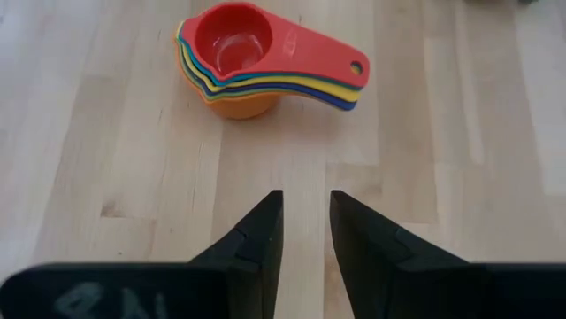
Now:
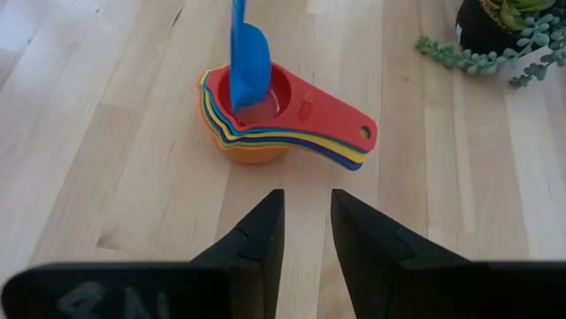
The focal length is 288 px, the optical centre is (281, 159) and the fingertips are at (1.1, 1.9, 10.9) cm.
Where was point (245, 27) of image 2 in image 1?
out of view
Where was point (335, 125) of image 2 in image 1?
[323, 63]
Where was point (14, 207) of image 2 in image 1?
[16, 188]
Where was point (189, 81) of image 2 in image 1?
[169, 38]
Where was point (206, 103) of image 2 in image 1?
[184, 56]
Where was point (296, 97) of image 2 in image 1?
[278, 38]
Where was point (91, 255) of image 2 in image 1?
[97, 226]
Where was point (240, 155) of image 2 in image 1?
[228, 110]
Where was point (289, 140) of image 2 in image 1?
[276, 85]
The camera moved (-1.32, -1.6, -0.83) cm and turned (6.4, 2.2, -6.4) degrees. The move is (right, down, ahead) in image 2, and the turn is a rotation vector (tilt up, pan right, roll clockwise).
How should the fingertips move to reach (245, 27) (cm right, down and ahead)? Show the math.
In image 1: out of view, so can't triangulate
Depth by eye ≈ 16.7 cm
Right of the camera = (x − centre x) × depth / focal length = (245 − 281) × 16.7 / 288 = -2.1 cm
Down from the camera = (y − centre y) × depth / focal length = (27 − 159) × 16.7 / 288 = -7.7 cm
Offset = (right, down, depth) − fingertips = (-2.1, -7.7, 16.7) − (1.1, 1.9, 10.9) = (-3.2, -9.6, 5.8) cm
Is that point where the fingertips would close? no
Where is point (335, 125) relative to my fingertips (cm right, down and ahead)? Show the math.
In image 1: (323, 63)
Lens distortion: small
Corrected for the turn = (323, 63) rotated by (-6.4, -2.2, 6.4) degrees = (319, 102)
Shift in y = 102 − 125 = -23 px
Pixels from centre = 102 − 159 = -57 px
Depth = (focal length × move down − pixels from centre × move ahead) / shift = (288 × (-1.6) − (-57) × (-0.83)) / (-23) = (-460.8 − 47.31) / (-23) = -508.11 / (-23) = 22.1 cm
Right of the camera = (x − centre x) × depth / focal length = (335 − 281) × 22.1 / 288 = 4.1 cm
Down from the camera = (y − centre y) × depth / focal length = (125 − 159) × 22.1 / 288 = -2.6 cm
Offset = (right, down, depth) − fingertips = (4.1, -2.6, 22.1) − (1.1, 1.9, 10.9) = (3.0, -4.5, 11.2) cm
Is that point where the fingertips would close? no
